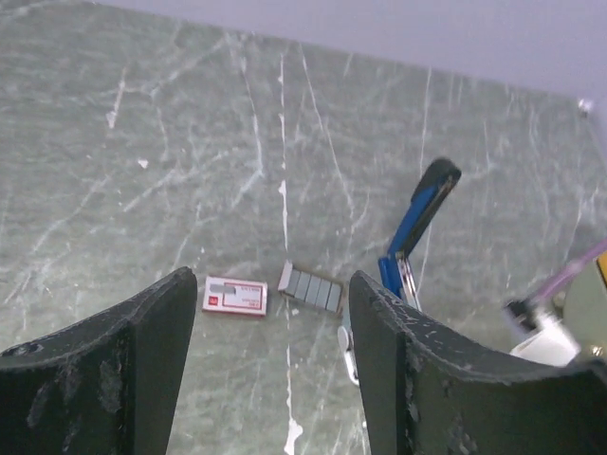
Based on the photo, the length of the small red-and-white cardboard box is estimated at 7 centimetres.
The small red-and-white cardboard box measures 4 centimetres across.
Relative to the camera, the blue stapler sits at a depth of 42 centimetres.
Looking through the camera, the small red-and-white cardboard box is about 45 centimetres away.
